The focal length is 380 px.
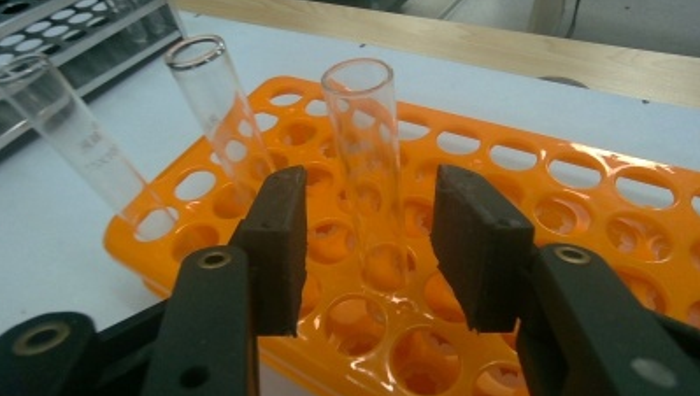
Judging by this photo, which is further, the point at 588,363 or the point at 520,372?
the point at 520,372

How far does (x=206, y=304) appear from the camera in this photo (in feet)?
0.199

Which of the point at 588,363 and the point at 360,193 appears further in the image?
the point at 360,193

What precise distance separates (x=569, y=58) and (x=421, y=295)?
28.8cm

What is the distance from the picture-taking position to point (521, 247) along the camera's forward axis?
72 mm

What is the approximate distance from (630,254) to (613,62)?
251 millimetres

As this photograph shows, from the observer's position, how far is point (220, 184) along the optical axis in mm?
157

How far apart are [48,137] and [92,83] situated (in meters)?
0.235

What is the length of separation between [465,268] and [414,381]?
4.2 centimetres

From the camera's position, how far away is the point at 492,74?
274mm

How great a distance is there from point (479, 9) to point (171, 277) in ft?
6.715

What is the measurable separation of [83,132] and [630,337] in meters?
0.136

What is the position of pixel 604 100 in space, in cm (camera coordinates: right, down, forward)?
(16.0, -6.1, 24.2)

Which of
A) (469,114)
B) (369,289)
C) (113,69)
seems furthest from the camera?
(113,69)

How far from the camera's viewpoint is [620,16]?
163.3 centimetres

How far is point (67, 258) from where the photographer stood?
0.663 feet

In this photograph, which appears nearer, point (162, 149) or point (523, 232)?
point (523, 232)

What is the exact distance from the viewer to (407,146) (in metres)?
0.162

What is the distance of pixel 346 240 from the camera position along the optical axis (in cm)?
13.4

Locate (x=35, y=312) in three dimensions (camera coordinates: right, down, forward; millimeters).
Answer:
(-154, 56, 182)

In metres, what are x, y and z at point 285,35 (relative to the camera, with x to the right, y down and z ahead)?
(-0.059, -0.147, 0.345)

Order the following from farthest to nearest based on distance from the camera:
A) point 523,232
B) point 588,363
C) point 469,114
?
point 469,114
point 523,232
point 588,363

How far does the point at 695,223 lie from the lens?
0.125m
